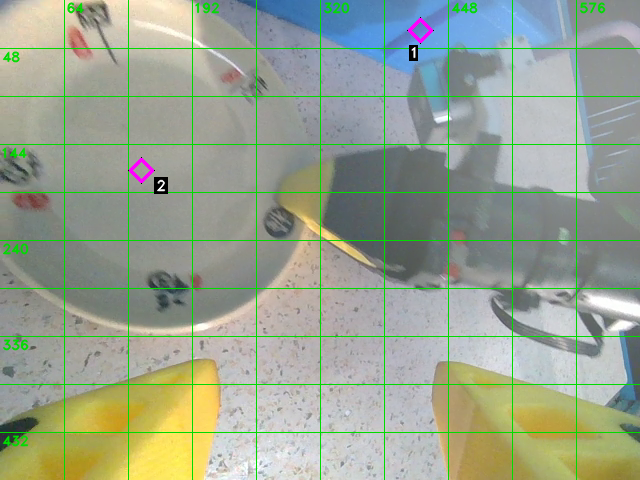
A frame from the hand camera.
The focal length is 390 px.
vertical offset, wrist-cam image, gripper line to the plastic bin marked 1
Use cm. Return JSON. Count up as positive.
{"up_cm": 8.0}
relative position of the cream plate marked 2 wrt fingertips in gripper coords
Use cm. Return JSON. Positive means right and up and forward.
{"right_cm": -8.6, "up_cm": 2.0, "forward_cm": 10.5}
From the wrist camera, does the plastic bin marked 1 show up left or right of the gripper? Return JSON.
{"result": "right"}
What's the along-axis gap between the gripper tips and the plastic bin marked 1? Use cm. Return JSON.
{"result_cm": 22.4}
